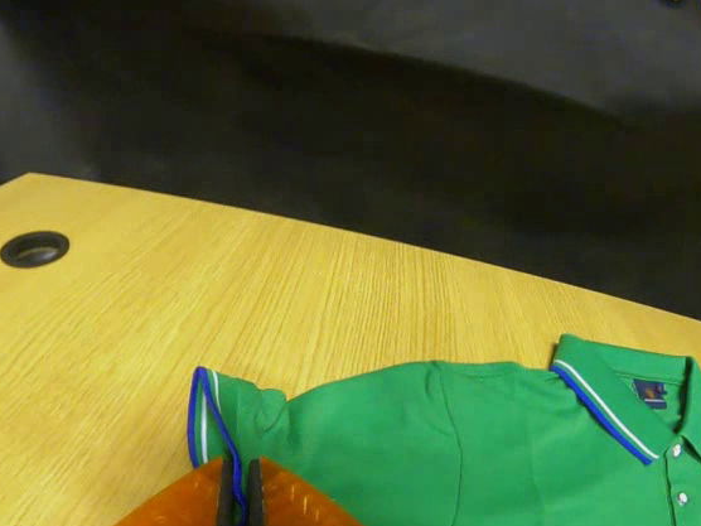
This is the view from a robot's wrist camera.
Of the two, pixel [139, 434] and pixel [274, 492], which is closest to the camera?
pixel [274, 492]
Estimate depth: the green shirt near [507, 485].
168 mm
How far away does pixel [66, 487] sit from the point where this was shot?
114 mm
